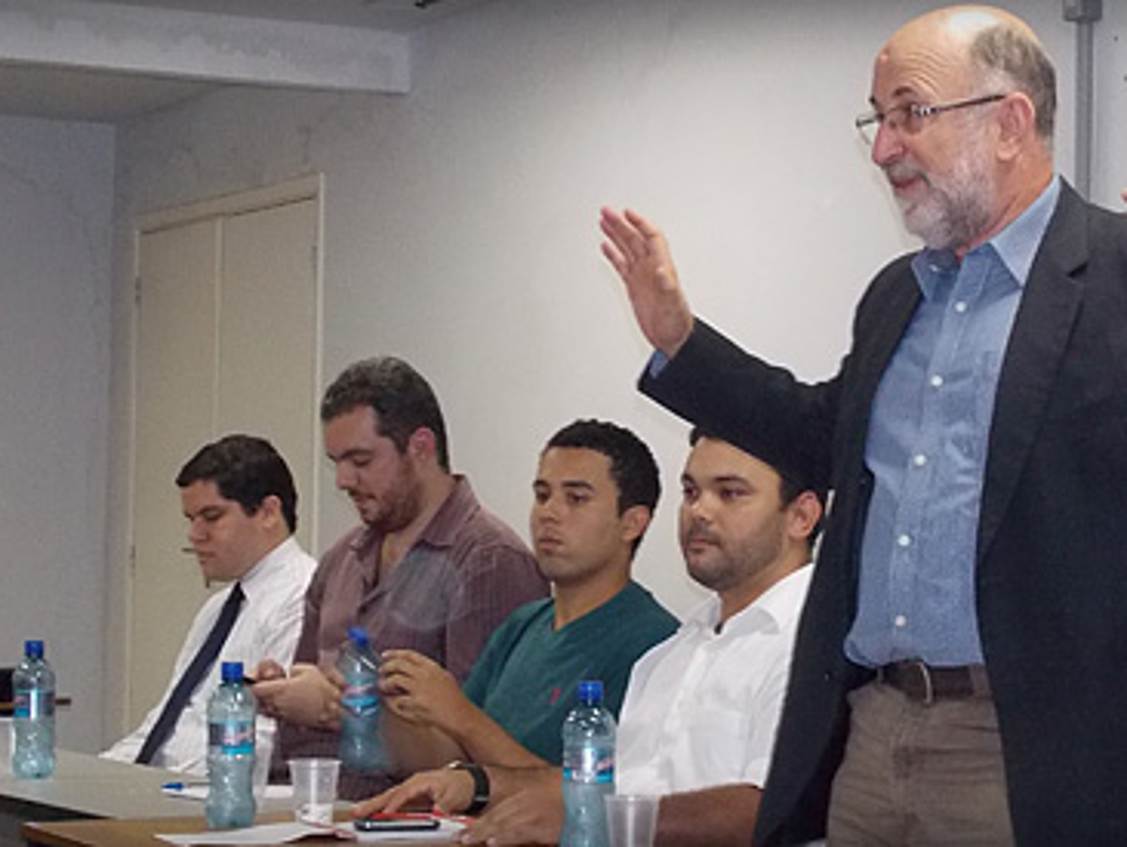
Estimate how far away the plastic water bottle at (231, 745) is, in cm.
338.3
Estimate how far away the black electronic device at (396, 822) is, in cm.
320.2
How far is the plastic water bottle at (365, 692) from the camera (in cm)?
397.3
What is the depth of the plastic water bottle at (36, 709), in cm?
436.1
